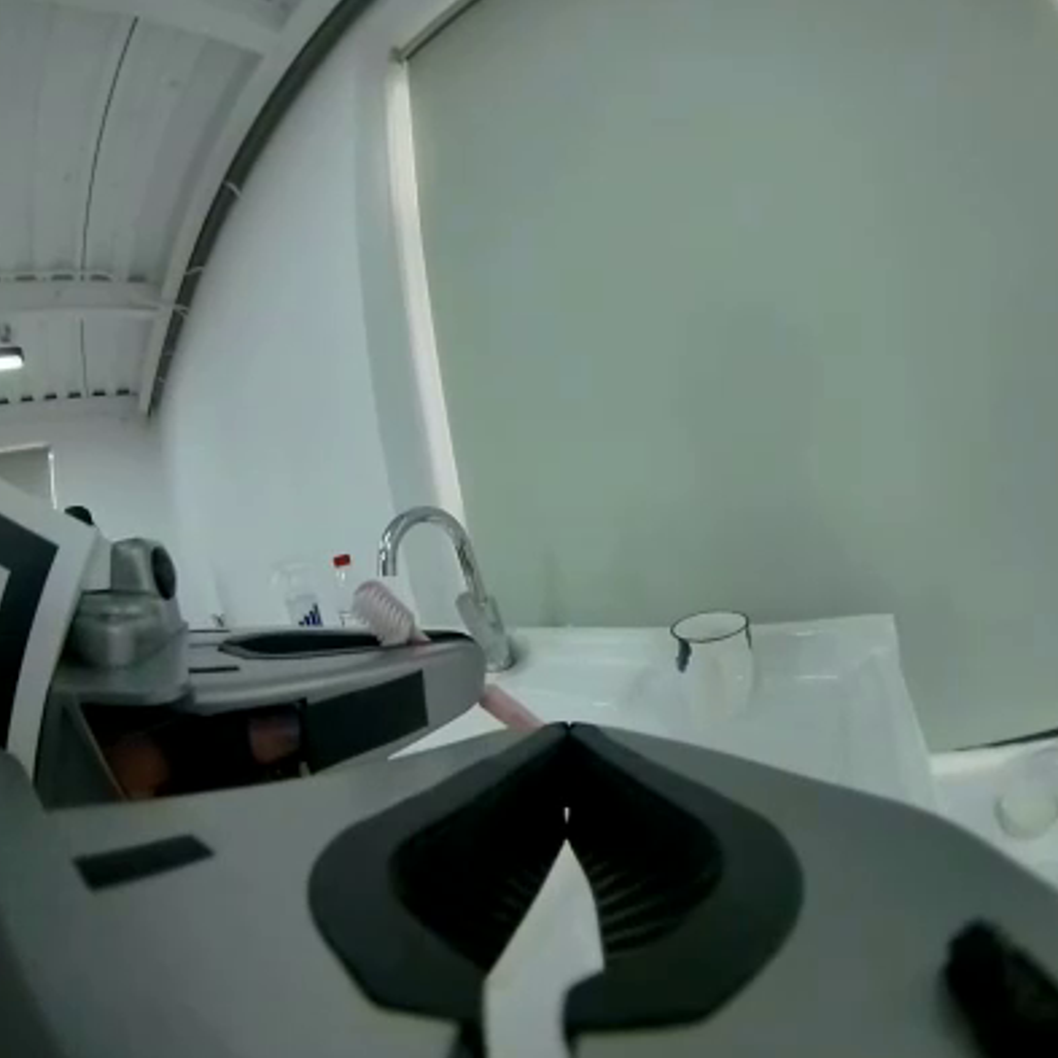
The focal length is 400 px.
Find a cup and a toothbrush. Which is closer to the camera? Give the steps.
Cup: at (712, 644), depth ≈ 34.4 cm
Toothbrush: at (378, 607), depth ≈ 13.5 cm
Compare the depths: 13.5 < 34.4
Closer: toothbrush
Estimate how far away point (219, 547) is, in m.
1.559
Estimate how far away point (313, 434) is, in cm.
91.0
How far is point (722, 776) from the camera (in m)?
0.071
